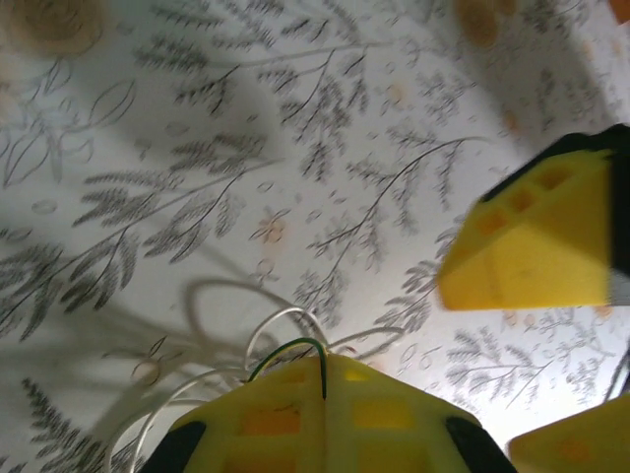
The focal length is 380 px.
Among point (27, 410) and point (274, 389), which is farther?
point (27, 410)

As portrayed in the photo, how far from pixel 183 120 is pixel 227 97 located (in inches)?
0.79

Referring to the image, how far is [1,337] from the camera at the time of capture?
0.337 ft

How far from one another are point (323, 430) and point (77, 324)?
0.088 metres

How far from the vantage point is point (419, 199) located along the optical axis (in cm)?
18.8

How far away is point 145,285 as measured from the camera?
0.122m

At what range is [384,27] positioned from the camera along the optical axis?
191mm

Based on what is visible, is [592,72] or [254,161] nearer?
[254,161]

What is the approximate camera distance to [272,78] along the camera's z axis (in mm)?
155

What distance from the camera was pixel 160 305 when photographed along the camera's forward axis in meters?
0.124

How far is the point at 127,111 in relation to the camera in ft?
0.412

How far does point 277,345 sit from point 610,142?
0.420 ft

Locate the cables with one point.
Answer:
(285, 315)

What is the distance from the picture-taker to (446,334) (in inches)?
7.31

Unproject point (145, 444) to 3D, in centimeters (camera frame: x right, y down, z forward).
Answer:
(-5.3, 6.4, 11.6)

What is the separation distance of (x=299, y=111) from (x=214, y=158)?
0.142 ft

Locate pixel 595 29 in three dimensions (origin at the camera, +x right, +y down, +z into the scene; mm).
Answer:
(229, -172, 315)

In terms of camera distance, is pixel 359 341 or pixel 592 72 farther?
pixel 592 72
